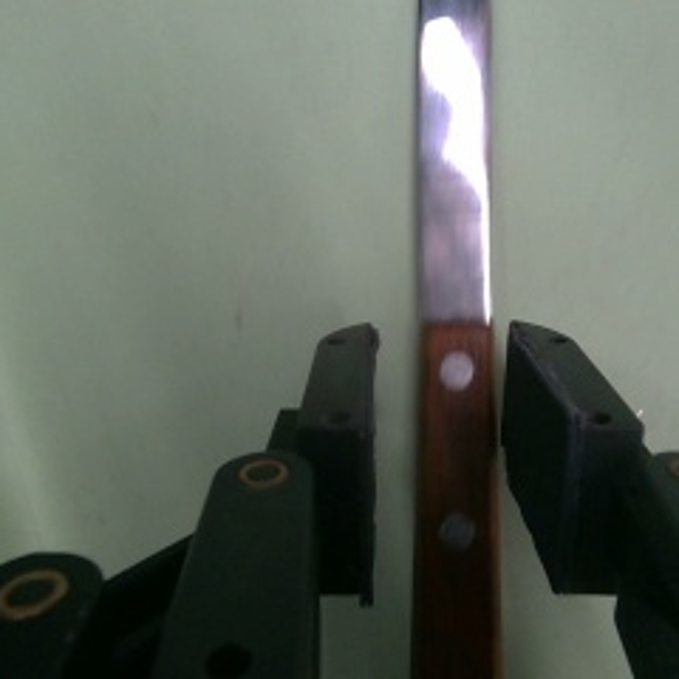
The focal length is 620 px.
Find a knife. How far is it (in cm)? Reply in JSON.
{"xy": [454, 213], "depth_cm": 12.3}
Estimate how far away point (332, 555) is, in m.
0.075
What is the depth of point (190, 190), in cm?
13.1
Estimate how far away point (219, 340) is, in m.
0.126
